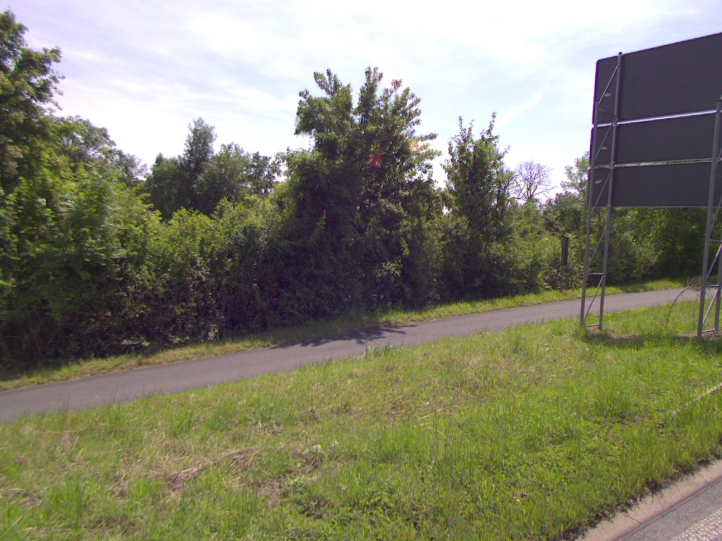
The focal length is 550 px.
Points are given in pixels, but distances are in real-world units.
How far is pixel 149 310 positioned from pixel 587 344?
27.0ft

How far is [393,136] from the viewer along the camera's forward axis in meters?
14.4

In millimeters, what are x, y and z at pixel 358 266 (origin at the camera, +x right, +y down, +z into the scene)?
(-56, -113, 14572)

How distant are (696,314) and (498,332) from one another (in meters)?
3.55

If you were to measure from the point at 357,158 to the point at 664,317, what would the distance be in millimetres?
7887

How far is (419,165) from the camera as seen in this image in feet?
53.7

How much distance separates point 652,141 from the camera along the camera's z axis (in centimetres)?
1024

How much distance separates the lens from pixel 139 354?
1074 cm

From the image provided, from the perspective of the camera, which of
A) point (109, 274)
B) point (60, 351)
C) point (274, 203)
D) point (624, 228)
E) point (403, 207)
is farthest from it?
point (624, 228)

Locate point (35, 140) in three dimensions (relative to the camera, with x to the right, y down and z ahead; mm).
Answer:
(-7239, -2779, 12117)

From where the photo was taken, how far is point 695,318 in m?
10.7

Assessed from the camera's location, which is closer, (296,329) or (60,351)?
(60,351)

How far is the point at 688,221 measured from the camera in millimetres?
23288

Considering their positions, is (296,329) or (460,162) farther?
(460,162)

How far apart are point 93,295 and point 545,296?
1255cm

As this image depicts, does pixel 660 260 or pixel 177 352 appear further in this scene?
pixel 660 260

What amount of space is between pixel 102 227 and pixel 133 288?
52.5 inches

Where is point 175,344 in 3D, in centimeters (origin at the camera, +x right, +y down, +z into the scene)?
(-384, 147, 1146)

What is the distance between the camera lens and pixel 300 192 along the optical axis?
1424 centimetres

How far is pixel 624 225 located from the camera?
22.9 m

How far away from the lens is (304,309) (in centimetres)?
1344

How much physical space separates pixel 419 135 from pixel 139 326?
8.55 metres

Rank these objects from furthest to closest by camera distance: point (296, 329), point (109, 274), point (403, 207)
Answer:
point (403, 207) > point (296, 329) > point (109, 274)
